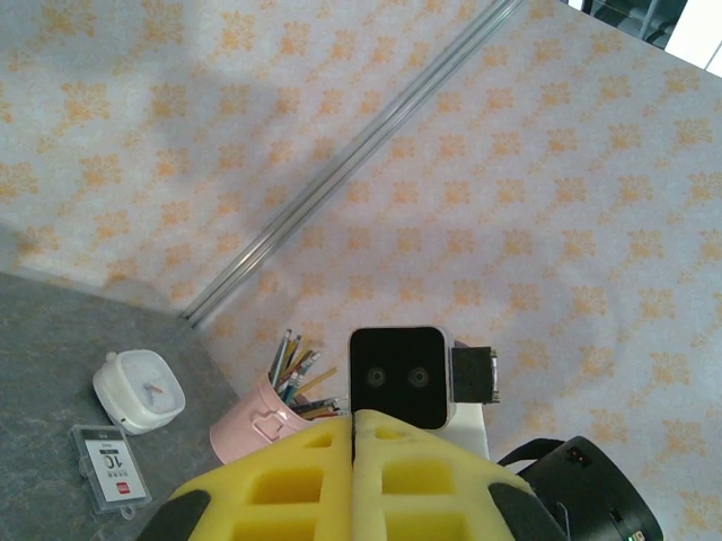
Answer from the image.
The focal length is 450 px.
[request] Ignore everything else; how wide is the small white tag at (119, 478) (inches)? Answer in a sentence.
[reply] The true width of the small white tag at (119, 478) is 1.4 inches.
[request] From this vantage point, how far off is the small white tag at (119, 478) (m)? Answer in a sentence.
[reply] The depth of the small white tag at (119, 478) is 0.413 meters.
